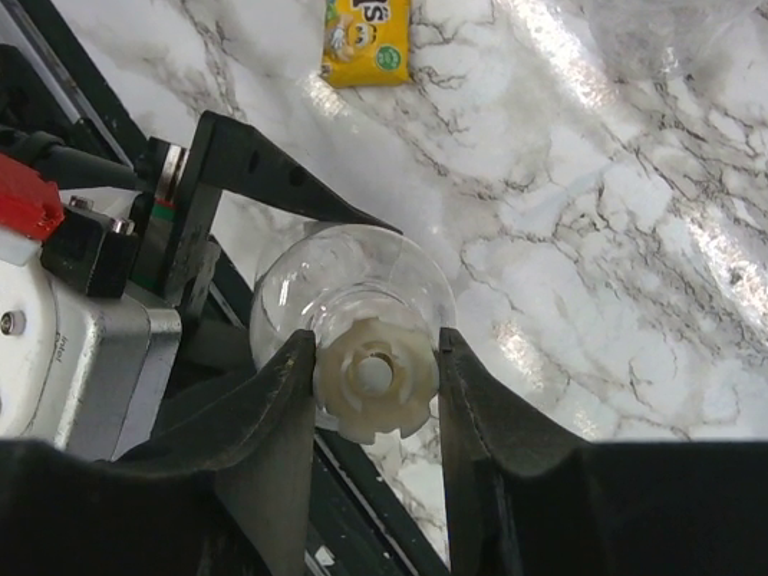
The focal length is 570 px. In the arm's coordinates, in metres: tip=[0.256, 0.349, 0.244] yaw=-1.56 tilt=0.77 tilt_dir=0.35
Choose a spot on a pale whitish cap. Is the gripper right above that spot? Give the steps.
Pale whitish cap: at (375, 379)
Spot straight below the gripper: (379, 341)
Error right in the image ≈ 0.005 m
Error up in the image ≈ -0.004 m
Image right, in the arm's axes = (cos(yaw), sin(yaw)) = (cos(-1.56), sin(-1.56)) = (0.011, -1.000)
Image up, in the arm's axes = (-sin(yaw), cos(yaw)) = (1.000, 0.011)
Move = error right · image right + error up · image up = 0.005 · (0.011, -1.000) + (-0.004) · (1.000, 0.011) = (-0.004, -0.005) m
Target = tip + move = (0.256, 0.349) + (-0.004, -0.005) = (0.252, 0.344) m
Length of the move = √((-0.004)² + (-0.005)²) = 0.006 m
Lined up (within 0.02 m)? 0.006 < 0.02, so yes
